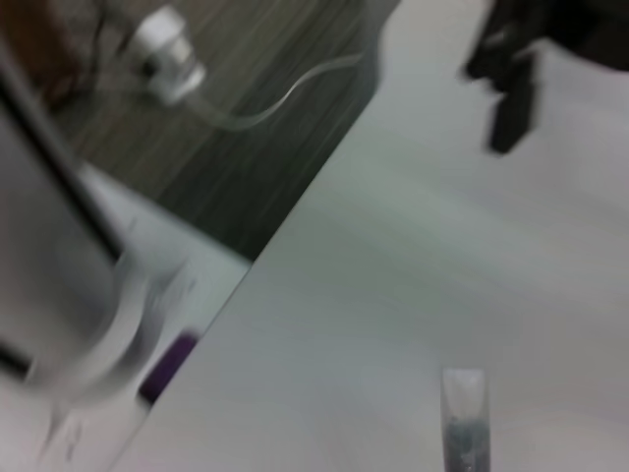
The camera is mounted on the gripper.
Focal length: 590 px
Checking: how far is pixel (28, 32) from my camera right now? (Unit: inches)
roughly 45.6 in

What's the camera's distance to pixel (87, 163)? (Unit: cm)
roughly 122.9 cm

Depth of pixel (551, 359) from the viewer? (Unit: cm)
roughly 31.2 cm

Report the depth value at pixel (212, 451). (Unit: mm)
roughly 292 mm

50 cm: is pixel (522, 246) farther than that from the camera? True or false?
false

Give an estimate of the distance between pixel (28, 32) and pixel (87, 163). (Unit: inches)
roughly 10.5 in

